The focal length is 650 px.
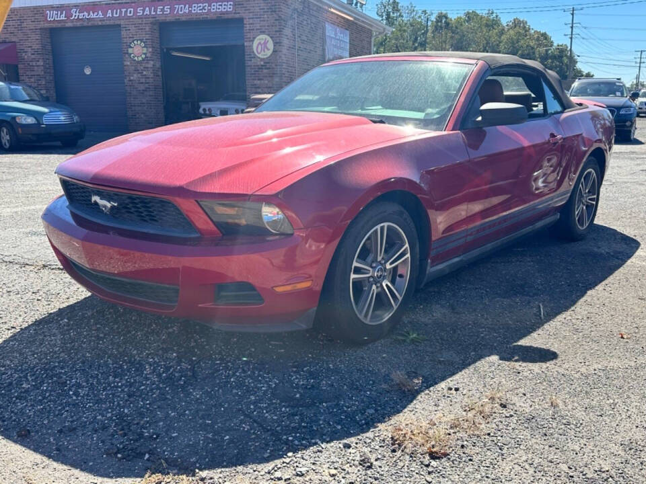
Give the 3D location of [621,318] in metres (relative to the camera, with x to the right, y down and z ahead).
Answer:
(1.79, 0.46, 3.89)

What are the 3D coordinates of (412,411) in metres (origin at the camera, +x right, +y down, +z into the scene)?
(0.37, 0.71, 2.71)

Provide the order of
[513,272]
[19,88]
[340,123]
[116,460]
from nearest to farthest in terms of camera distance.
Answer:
[116,460], [340,123], [513,272], [19,88]

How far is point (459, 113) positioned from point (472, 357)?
152 cm

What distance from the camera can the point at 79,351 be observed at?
3238mm

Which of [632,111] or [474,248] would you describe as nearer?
[474,248]

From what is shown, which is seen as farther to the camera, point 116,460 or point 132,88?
point 132,88

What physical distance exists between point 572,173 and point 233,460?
397 cm

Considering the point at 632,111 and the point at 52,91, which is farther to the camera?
the point at 52,91

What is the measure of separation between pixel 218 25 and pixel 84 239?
17425mm

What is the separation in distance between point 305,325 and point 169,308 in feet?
2.08

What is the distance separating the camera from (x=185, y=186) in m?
2.84

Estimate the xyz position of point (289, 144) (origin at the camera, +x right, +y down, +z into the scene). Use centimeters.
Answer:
(-17, -49, 321)

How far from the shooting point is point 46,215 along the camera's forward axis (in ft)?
11.6

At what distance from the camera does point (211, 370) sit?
3039mm

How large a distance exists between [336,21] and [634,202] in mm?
16537

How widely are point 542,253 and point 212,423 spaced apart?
3.56 meters

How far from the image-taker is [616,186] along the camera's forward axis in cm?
888

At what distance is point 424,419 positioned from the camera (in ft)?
8.67

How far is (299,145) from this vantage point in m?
3.20

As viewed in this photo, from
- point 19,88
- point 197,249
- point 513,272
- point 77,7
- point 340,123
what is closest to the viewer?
point 197,249

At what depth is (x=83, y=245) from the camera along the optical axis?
10.2 feet

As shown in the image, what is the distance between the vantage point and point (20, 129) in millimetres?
14562
